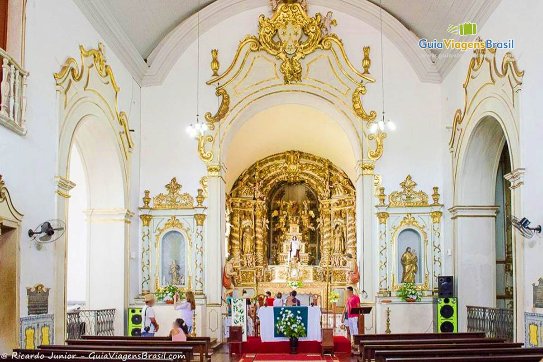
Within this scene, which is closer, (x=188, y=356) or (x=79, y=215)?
(x=188, y=356)

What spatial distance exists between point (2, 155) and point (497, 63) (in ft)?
30.0

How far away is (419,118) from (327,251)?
7168mm

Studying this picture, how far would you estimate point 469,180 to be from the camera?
673 inches

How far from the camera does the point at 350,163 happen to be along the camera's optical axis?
73.5 feet

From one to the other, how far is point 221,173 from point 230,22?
3.88 meters

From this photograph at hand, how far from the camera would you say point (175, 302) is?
626 inches

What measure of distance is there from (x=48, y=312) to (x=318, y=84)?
9367 millimetres

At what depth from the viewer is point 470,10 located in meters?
15.5

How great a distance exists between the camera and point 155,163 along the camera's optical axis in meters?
18.8

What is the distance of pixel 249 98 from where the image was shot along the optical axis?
19016mm

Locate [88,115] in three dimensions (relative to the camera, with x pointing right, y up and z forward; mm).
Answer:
(-3697, 1321, 15094)

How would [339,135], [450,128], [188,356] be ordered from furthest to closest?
[339,135] > [450,128] > [188,356]

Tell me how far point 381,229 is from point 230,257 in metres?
6.73

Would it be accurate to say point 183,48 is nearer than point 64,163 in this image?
No

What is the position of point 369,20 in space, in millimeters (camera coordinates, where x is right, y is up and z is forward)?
(2489, 4075, 18984)

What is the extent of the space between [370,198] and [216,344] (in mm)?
5131

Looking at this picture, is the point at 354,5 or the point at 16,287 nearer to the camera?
the point at 16,287

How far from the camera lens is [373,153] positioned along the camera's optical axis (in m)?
18.5

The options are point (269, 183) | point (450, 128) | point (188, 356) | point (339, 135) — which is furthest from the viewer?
point (269, 183)

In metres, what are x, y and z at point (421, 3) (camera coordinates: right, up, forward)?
(3.52, 4.17, 17.61)

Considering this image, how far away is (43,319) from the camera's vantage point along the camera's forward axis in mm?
12289

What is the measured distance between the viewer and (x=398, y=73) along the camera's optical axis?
62.0 feet
